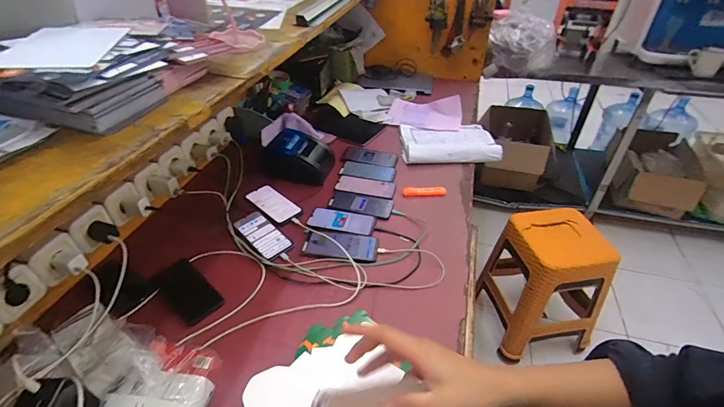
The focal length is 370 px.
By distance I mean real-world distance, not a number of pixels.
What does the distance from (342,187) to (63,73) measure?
2.376 feet

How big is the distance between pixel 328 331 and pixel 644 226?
7.944 ft

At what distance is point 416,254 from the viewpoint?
33.22 inches

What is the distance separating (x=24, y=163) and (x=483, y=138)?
4.033 ft

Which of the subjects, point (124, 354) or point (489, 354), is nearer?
point (124, 354)

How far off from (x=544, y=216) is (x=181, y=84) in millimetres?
1354

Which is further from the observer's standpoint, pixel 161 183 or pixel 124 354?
pixel 161 183

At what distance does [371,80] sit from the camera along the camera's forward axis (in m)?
1.671

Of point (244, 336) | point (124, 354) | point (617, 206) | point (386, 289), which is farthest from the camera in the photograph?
point (617, 206)

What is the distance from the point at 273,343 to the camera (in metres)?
0.677

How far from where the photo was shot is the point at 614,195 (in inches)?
85.86

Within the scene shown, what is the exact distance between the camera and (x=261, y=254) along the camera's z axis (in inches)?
33.33

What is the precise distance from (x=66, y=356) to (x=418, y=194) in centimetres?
81.9

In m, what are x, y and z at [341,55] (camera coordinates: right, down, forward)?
(-0.093, -0.653, 1.623)

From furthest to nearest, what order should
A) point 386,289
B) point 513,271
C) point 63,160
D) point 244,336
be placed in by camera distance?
1. point 513,271
2. point 386,289
3. point 244,336
4. point 63,160

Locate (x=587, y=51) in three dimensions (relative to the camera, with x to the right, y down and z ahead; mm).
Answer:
(1438, -965, 2338)

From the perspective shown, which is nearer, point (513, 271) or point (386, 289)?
point (386, 289)

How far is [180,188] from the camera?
0.888 metres

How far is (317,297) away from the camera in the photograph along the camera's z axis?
0.754m

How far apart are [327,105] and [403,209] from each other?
640 millimetres

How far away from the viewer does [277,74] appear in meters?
1.369

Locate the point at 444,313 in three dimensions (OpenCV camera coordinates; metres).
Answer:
(0.164, 0.219, 0.734)

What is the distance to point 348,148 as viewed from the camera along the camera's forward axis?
1.196m
